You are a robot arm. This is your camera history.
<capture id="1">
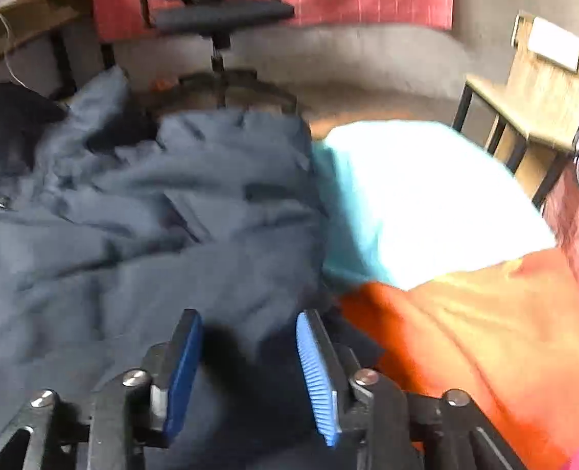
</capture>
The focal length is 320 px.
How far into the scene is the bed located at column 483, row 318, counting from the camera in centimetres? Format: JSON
{"value_cm": 18.7}

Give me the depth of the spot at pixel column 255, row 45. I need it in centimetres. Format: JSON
{"value_cm": 137.6}

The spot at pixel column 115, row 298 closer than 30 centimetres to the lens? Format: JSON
{"value": true}

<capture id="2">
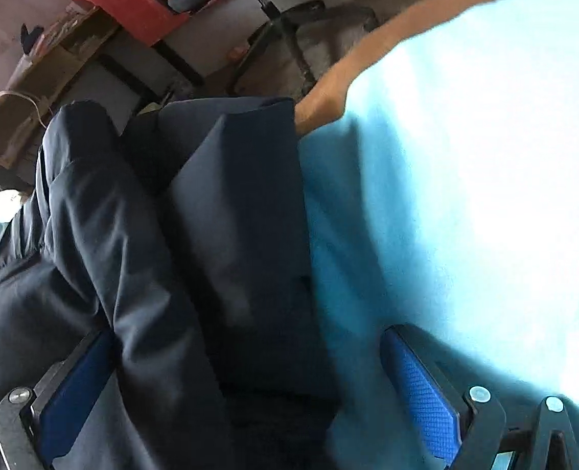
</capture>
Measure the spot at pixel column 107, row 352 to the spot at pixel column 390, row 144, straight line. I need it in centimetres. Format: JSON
{"value_cm": 12.6}

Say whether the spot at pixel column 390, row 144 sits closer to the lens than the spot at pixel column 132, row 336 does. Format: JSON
{"value": false}

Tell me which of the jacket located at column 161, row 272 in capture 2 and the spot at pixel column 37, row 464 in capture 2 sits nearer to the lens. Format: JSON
{"value": "spot at pixel column 37, row 464 in capture 2"}

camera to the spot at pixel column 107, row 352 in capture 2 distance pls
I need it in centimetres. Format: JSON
{"value_cm": 8.8}

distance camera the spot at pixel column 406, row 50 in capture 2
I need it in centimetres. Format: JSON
{"value_cm": 11.4}

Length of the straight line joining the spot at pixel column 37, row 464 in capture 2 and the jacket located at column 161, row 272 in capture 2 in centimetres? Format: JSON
{"value_cm": 6.9}

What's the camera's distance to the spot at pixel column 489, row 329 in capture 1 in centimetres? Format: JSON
{"value_cm": 18.0}

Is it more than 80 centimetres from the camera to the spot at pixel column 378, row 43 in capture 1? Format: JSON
{"value": true}

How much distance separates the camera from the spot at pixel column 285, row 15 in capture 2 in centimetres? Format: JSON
{"value_cm": 94.7}

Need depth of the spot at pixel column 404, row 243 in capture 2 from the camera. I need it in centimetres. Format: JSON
{"value_cm": 10.3}

